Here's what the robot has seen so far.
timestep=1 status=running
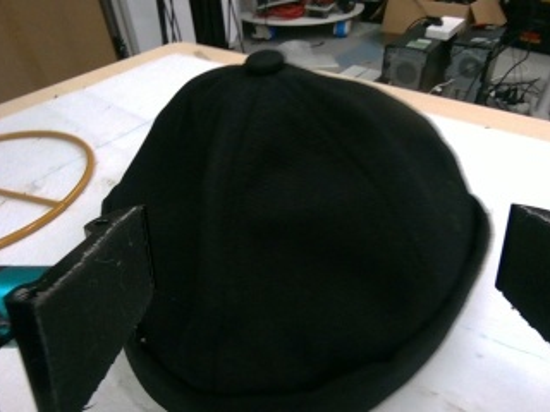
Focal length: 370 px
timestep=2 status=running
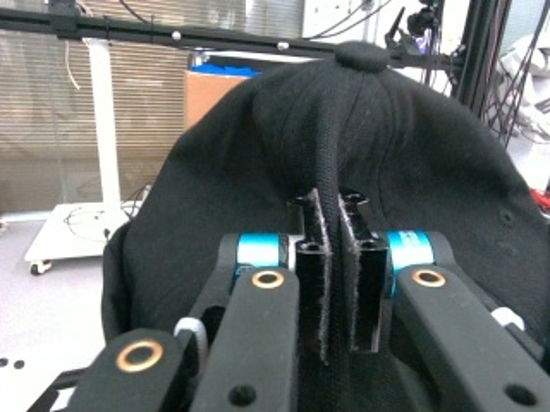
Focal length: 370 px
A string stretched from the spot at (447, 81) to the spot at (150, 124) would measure 171cm.
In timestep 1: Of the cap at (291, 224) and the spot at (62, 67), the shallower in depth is the cap at (291, 224).
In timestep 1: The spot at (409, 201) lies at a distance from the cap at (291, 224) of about 4cm.
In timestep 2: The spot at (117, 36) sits 79cm from the camera.
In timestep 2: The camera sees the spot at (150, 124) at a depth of 226cm.
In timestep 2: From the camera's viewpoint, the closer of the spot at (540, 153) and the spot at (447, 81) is the spot at (447, 81).
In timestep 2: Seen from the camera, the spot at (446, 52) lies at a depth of 111cm.
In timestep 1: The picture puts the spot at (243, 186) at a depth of 13cm.
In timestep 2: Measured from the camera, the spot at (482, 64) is 106cm away.
